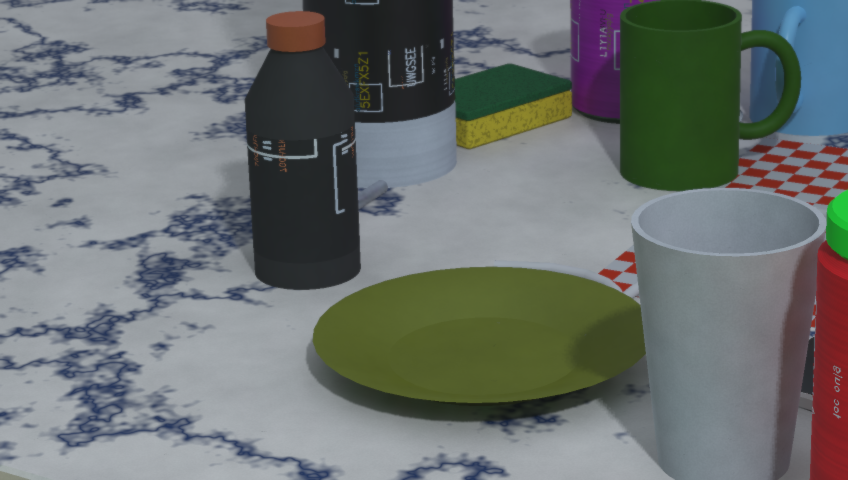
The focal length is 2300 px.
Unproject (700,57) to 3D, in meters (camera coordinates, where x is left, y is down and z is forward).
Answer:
(-0.156, -0.103, 1.291)

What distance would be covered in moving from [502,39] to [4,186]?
416 mm

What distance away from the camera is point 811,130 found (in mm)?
1404

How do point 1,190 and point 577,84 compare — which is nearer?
point 1,190

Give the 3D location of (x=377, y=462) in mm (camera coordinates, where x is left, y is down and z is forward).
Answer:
(20, 98, 1008)

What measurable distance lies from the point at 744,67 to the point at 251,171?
1.550ft

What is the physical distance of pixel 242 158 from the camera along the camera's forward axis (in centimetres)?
139.7

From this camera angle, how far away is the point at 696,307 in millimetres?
937

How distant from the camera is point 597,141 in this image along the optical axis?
1.408 metres

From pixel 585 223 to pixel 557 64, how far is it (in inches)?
12.07

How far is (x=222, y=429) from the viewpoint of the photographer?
1043 mm

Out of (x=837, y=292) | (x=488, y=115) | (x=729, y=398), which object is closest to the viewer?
(x=837, y=292)

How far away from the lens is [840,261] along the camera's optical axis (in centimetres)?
87.4

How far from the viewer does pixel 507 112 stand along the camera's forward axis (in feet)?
4.631

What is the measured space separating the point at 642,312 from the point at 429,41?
15.33 inches

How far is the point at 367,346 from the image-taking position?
110.4 centimetres

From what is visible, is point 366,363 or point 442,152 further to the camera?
point 442,152
